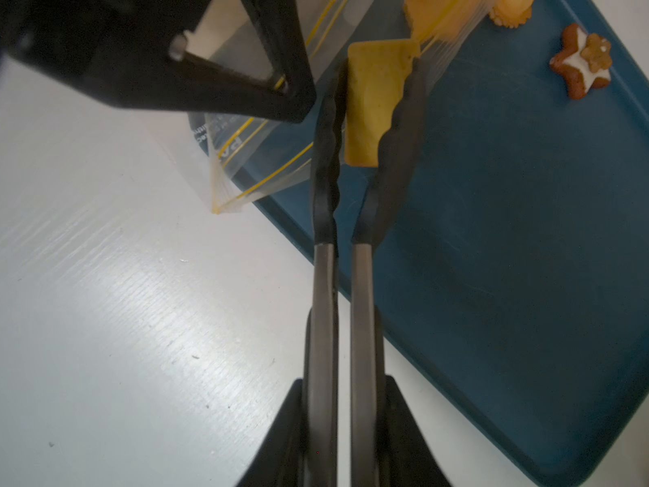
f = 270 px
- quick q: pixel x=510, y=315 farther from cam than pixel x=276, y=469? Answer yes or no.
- Yes
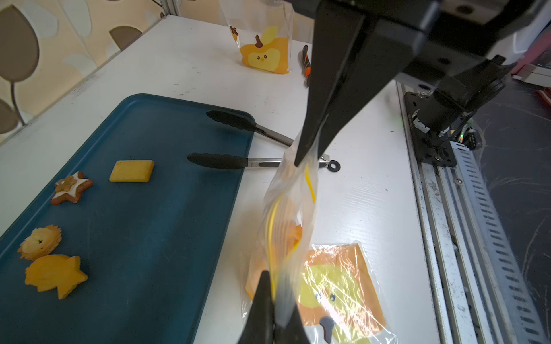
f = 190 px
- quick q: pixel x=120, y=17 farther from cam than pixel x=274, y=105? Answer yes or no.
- Yes
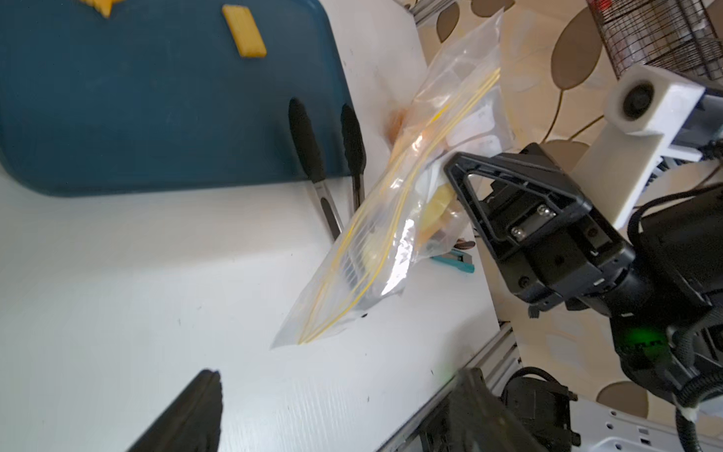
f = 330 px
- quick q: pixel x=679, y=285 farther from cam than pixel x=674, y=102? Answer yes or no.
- Yes
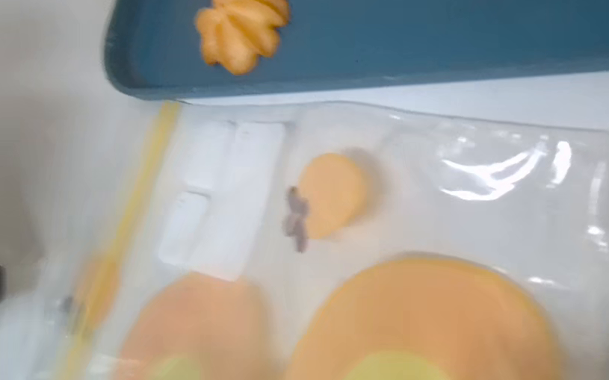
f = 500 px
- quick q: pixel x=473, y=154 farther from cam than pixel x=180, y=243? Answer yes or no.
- No
